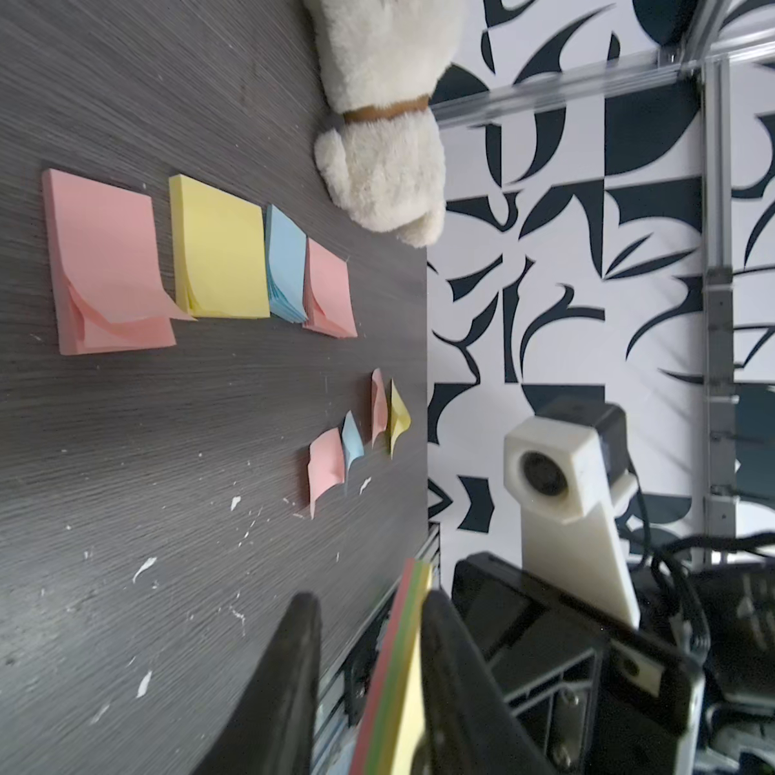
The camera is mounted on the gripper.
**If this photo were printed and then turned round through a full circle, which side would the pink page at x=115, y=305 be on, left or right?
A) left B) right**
A

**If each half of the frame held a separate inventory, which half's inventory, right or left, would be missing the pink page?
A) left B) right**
B

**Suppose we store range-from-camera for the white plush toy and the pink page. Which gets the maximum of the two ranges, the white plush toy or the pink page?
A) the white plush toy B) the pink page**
A

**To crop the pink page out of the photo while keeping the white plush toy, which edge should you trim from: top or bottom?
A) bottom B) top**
A

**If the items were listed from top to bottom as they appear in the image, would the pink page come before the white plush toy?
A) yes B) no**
B

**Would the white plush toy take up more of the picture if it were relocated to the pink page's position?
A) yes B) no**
A

